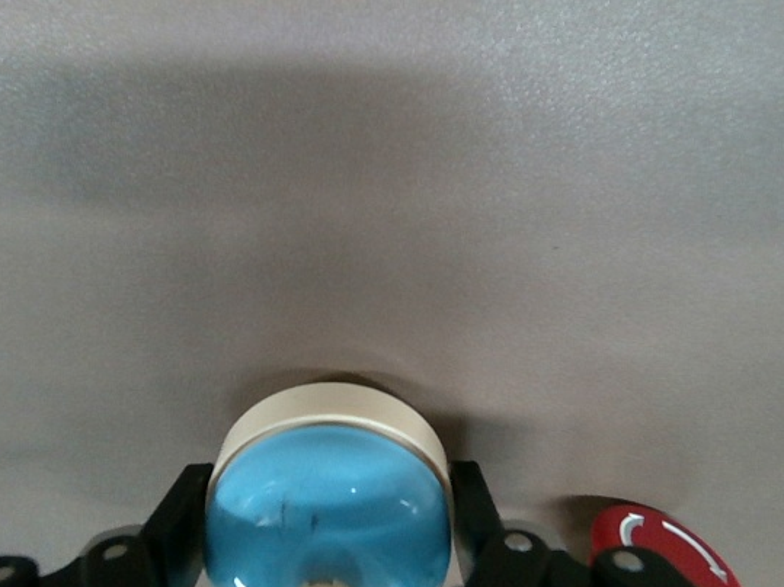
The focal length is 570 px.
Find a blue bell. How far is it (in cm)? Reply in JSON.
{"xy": [330, 503], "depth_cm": 11.8}
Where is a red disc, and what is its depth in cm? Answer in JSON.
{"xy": [677, 545], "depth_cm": 14.7}
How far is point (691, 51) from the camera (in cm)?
12.3
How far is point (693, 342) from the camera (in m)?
0.144
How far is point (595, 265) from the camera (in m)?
0.139
